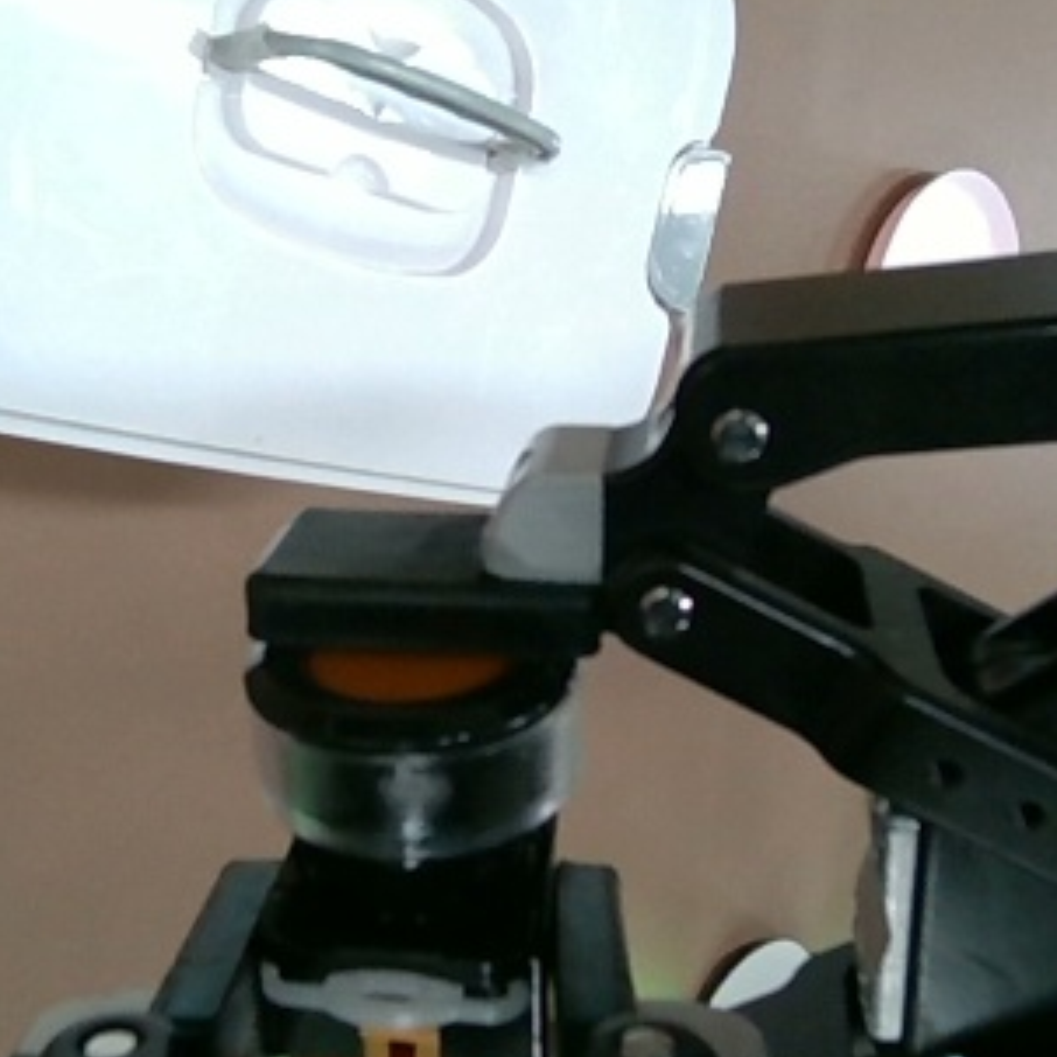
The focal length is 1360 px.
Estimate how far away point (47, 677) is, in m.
0.552
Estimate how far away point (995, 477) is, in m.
1.030
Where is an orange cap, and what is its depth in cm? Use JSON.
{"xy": [407, 666], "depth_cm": 13.6}
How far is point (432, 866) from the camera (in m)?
0.137
